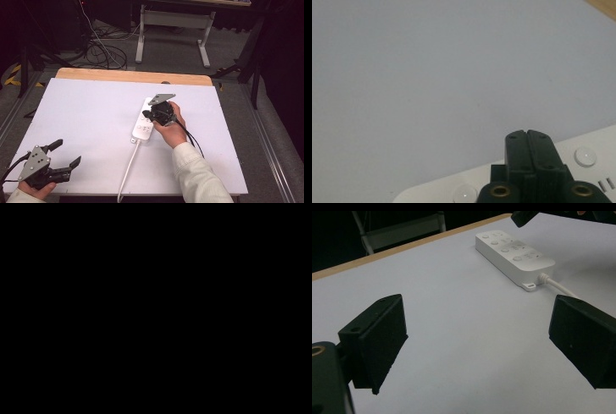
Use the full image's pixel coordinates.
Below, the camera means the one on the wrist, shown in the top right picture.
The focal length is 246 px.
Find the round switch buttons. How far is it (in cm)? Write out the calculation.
Position in the image: (584, 156)
Endpoints: (574, 157), (596, 157)
Apparent span = 596 - 574 = 22 px
Real span: about 1.5 cm
Distance = focal length * real span / apparent span = 246 * 1.5 / 22 = 16.8 cm
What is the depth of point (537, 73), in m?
0.249
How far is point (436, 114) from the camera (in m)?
0.218
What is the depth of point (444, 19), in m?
0.289
